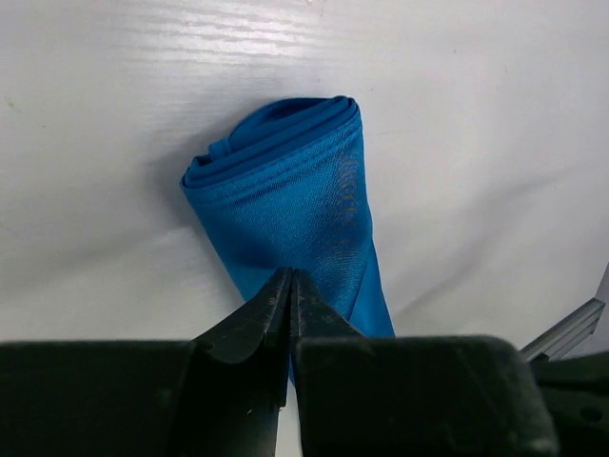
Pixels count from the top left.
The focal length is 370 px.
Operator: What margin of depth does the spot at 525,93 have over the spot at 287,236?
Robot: 13.2 cm.
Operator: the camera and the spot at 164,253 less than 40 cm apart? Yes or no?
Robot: Yes.
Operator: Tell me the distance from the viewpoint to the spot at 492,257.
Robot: 35.5 cm.
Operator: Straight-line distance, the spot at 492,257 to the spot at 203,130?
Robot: 30.4 cm.
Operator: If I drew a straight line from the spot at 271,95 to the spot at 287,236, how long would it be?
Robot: 6.6 cm.
